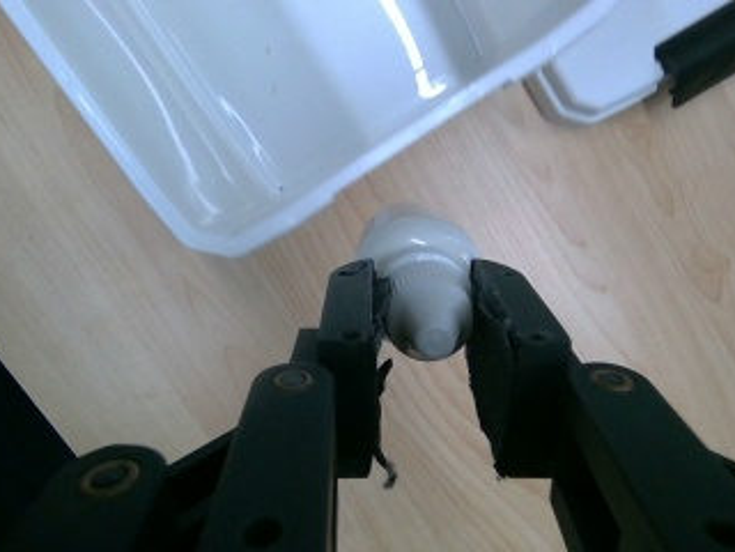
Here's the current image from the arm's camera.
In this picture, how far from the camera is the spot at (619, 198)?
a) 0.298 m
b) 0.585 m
a
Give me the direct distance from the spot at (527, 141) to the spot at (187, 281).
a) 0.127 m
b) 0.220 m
b
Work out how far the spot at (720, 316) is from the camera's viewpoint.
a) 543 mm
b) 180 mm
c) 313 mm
c
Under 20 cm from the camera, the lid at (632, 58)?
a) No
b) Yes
a
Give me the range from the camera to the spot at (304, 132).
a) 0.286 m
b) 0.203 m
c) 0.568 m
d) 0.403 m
a
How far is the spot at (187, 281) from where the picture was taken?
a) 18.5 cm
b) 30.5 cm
b
